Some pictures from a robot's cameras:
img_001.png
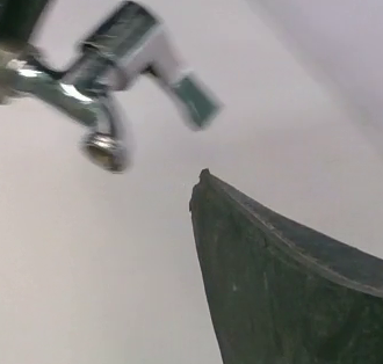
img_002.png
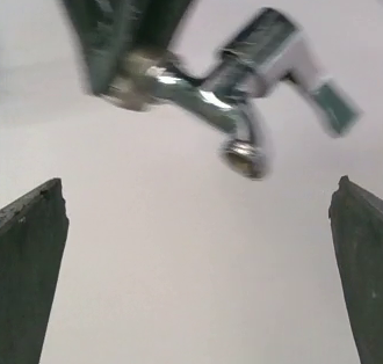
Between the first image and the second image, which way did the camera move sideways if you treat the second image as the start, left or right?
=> right
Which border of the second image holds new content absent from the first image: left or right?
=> left
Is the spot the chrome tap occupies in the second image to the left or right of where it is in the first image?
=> right
